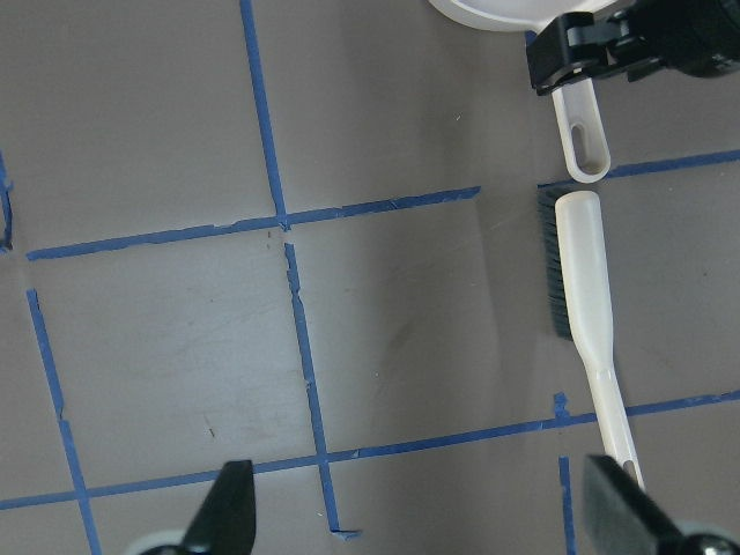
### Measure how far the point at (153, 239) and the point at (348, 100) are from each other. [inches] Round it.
It comes to 9 in.

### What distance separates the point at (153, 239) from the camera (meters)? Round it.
Its depth is about 0.49 m.

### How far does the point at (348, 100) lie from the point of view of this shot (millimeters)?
About 475 mm.

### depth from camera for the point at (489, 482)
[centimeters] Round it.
The camera is 54 cm from the point at (489, 482).

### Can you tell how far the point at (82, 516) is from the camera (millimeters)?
About 532 mm from the camera.

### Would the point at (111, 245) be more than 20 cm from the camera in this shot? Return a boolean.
True

